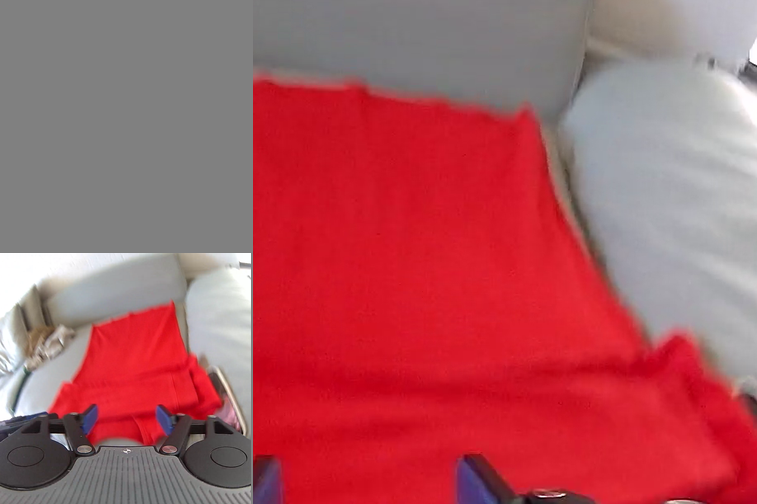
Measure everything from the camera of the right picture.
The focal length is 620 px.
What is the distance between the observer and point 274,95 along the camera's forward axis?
54.2 centimetres

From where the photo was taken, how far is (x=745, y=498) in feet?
1.199

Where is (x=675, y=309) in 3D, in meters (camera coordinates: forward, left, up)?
(0.494, -0.142, -0.045)

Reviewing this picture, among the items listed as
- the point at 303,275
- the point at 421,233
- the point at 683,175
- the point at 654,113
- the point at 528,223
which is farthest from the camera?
the point at 654,113

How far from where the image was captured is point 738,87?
81.4cm

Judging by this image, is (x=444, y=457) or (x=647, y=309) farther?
(x=647, y=309)

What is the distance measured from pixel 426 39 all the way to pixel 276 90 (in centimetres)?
19.3

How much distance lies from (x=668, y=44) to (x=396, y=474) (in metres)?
0.835

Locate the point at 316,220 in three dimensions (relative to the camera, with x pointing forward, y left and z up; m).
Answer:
(0.435, 0.137, 0.024)

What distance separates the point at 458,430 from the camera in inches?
12.32

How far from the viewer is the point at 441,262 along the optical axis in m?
0.449

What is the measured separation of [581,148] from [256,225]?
15.50 inches

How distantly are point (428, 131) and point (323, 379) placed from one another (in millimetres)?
341

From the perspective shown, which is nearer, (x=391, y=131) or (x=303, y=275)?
(x=303, y=275)

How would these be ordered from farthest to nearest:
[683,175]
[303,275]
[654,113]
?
[654,113] → [683,175] → [303,275]

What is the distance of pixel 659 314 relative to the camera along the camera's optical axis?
497mm

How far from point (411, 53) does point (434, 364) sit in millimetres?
427

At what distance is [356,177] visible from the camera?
493 millimetres

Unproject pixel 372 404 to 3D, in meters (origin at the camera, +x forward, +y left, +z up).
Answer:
(0.305, 0.068, -0.079)

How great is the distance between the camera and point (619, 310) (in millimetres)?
483

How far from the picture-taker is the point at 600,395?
0.378 metres

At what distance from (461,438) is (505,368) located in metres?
0.071
